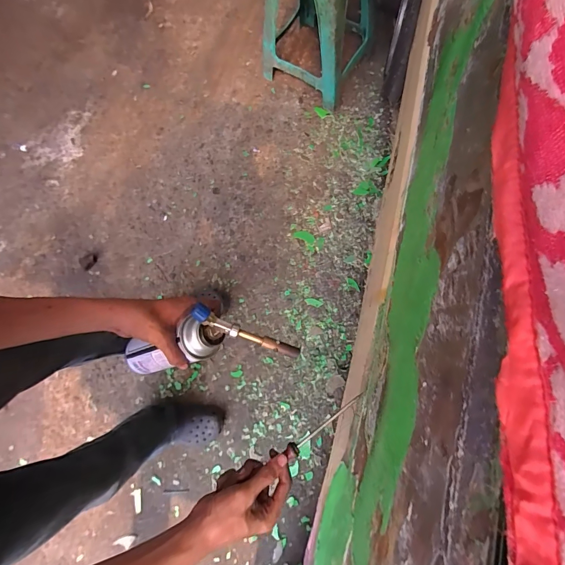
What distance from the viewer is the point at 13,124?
4.446 feet

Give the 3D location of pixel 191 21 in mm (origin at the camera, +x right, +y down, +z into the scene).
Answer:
(-364, -1065, 1311)

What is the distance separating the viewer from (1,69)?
4.628 feet

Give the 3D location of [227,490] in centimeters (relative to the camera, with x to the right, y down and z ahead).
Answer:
(-6.2, 24.5, 45.7)

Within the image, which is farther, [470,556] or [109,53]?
[109,53]

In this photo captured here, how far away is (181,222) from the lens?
1229 mm

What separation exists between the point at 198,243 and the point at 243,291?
0.233m

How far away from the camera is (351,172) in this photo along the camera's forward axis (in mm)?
1190

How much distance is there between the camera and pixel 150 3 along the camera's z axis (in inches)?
53.25

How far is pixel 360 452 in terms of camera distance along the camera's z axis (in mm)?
442

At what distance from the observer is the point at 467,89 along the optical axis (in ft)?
1.027

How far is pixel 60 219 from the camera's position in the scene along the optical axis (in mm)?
1273

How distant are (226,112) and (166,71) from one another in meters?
0.332

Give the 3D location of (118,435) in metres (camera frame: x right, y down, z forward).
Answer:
(-0.348, 0.321, 0.832)

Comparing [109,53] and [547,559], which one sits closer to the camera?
[547,559]

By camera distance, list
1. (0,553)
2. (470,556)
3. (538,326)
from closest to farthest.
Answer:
(538,326)
(470,556)
(0,553)

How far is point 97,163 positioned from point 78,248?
0.322 metres

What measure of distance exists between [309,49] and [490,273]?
1412 millimetres

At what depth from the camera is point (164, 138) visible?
127.8 cm

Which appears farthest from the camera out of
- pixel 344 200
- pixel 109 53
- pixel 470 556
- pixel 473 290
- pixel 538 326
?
pixel 109 53

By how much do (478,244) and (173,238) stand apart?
3.734 ft

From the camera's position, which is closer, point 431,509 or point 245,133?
point 431,509

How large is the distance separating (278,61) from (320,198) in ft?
1.680
